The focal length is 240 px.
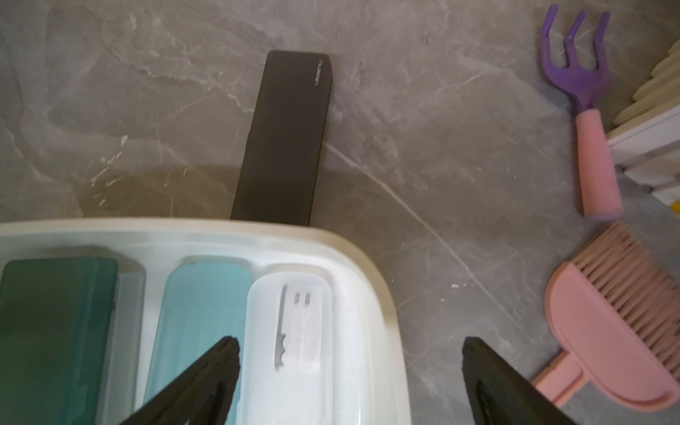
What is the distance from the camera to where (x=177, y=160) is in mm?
261

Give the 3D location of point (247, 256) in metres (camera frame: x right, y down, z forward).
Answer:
(-0.087, 0.036, 0.218)

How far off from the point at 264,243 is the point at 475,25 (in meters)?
0.332

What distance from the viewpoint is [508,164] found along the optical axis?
0.247 m

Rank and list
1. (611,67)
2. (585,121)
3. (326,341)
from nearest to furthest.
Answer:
(326,341) < (585,121) < (611,67)

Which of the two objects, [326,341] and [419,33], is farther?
[419,33]

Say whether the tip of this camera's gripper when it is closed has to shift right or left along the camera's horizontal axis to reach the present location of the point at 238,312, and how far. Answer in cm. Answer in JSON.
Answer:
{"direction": "left", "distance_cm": 9.2}

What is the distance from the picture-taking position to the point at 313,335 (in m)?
0.205

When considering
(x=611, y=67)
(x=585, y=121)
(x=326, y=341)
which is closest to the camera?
(x=326, y=341)

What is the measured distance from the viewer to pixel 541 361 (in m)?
0.209

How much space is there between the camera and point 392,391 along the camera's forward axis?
13.7cm

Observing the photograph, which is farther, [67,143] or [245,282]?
[67,143]

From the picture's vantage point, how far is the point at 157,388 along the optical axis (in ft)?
0.652

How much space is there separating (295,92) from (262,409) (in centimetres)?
27.0

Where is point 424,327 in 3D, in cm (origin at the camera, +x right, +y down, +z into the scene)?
(7.5, 9.7, 21.8)

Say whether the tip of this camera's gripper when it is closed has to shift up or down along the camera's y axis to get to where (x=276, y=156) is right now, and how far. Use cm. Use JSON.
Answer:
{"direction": "up", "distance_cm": 10.2}

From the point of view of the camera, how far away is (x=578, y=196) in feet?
0.780

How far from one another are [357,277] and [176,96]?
28.7 centimetres

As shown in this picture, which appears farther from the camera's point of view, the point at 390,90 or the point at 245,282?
the point at 390,90

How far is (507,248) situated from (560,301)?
0.189ft

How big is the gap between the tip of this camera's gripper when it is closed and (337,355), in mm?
132

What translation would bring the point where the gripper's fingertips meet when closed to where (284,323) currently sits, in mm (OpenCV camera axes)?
(-50, 38, 111)

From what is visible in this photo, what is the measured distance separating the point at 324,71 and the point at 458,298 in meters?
0.249

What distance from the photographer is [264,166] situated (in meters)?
0.230

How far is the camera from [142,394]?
0.706 feet

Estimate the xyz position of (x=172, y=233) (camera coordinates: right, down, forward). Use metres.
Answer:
(-0.119, 0.013, 0.166)

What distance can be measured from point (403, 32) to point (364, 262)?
0.893 feet
